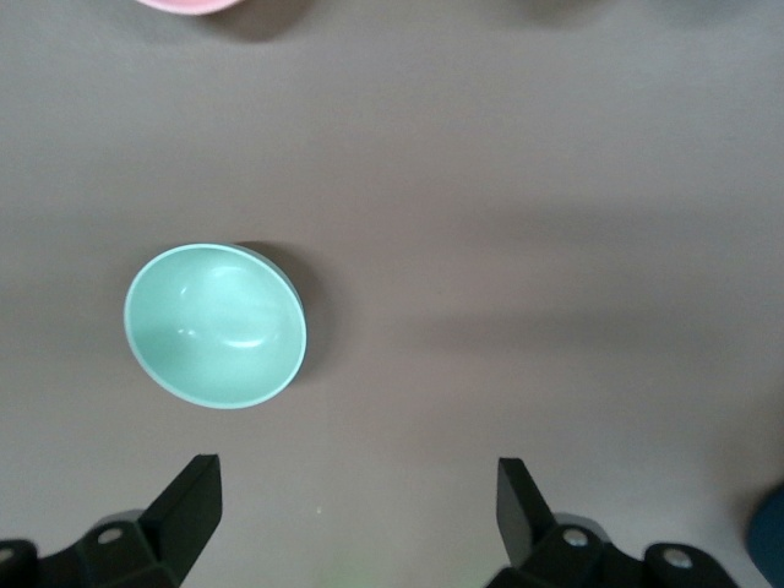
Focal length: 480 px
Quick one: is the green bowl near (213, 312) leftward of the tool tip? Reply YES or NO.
YES

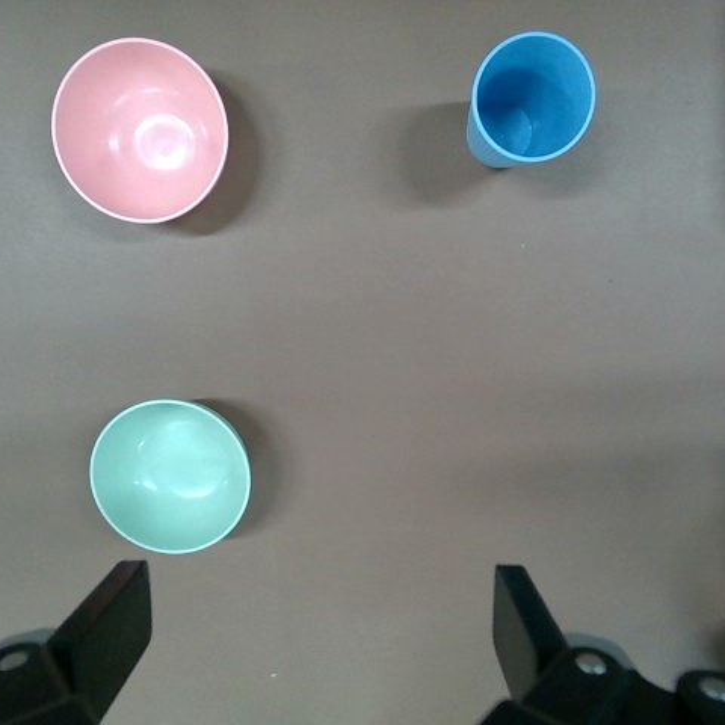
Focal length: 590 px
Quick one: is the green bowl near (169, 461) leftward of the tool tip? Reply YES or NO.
YES

